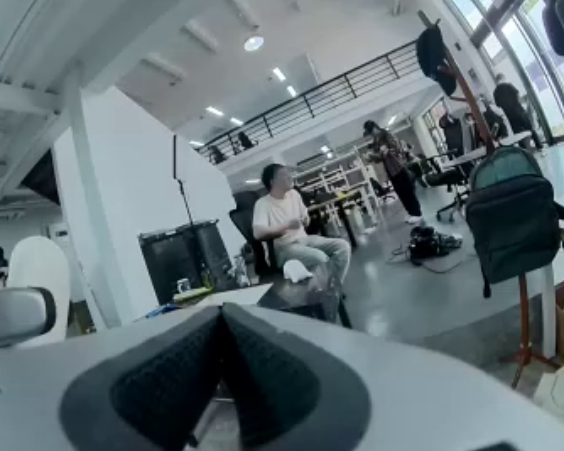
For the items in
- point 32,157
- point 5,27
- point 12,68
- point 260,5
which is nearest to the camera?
point 5,27

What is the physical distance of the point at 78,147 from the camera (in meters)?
1.508

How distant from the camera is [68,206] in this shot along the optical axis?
6.478 ft

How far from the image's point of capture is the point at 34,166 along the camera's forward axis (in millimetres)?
2220

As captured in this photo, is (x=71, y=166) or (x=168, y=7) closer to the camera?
(x=168, y=7)

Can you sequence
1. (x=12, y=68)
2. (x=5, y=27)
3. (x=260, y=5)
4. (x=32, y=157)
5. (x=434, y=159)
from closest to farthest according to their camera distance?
(x=5, y=27) → (x=12, y=68) → (x=32, y=157) → (x=434, y=159) → (x=260, y=5)

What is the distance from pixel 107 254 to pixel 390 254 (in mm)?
2768

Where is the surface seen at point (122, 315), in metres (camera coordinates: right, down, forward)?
(-1.138, 0.711, 1.630)

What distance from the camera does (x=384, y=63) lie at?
235.25 inches

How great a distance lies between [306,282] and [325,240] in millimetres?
971

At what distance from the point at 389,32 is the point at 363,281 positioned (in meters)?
6.915

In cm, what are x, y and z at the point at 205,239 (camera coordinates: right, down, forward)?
(-89.8, 17.6, 293.1)

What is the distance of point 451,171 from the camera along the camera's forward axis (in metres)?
2.949

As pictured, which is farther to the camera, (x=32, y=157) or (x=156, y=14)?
(x=32, y=157)

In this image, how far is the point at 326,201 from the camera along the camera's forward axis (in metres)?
3.421

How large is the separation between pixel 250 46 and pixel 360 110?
128.90 inches

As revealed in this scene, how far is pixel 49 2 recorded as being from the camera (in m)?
0.773

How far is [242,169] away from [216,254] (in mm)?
4624

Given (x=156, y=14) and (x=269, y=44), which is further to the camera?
(x=269, y=44)

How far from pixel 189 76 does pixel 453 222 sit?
7299 mm

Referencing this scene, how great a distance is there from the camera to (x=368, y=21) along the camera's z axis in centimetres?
571.7

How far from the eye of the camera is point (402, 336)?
144.0 centimetres

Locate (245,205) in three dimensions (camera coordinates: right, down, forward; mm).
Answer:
(-324, -180, 2287)
